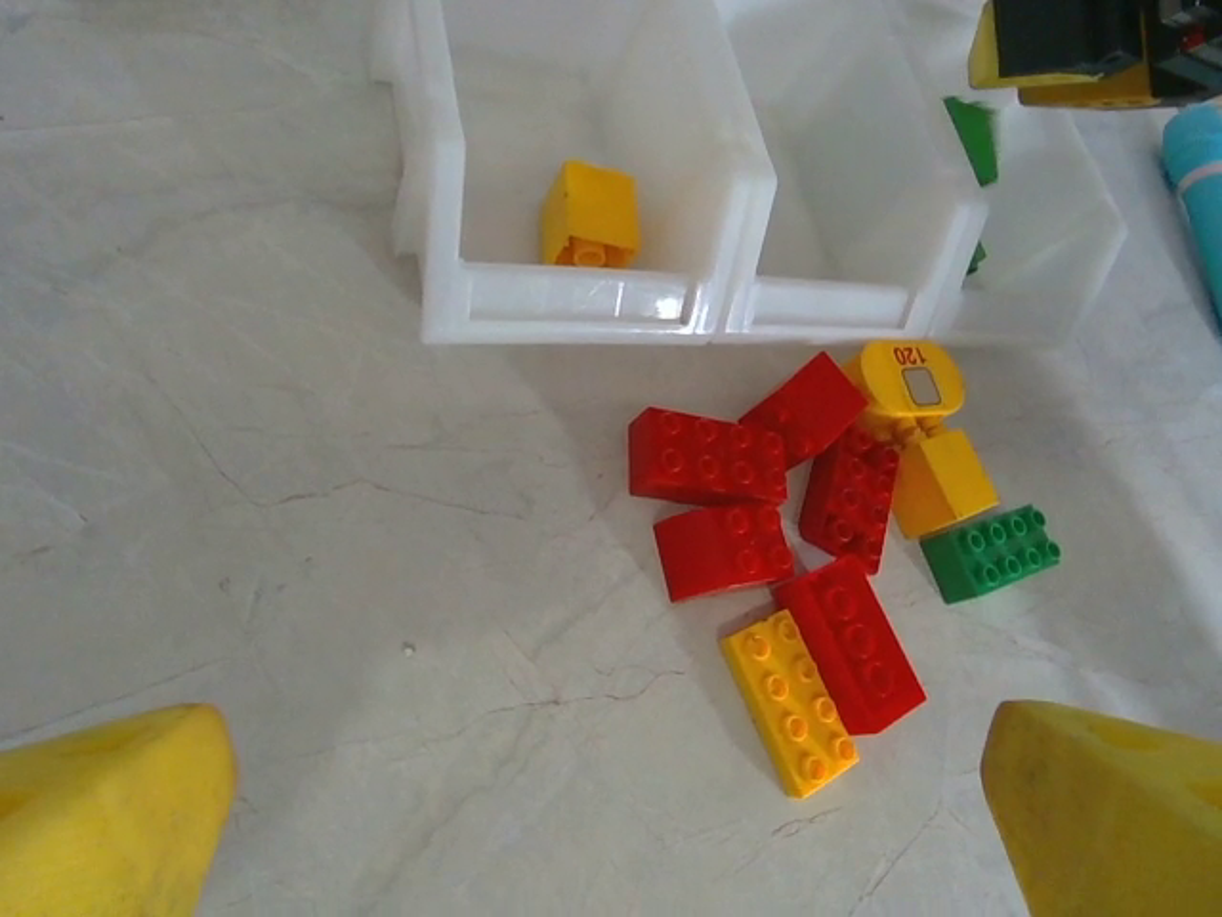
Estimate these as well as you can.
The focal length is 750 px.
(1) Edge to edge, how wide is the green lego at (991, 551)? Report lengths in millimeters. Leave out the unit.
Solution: 32
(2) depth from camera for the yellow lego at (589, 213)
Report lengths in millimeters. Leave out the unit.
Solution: 304
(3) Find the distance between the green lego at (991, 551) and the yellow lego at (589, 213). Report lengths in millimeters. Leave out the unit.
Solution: 237
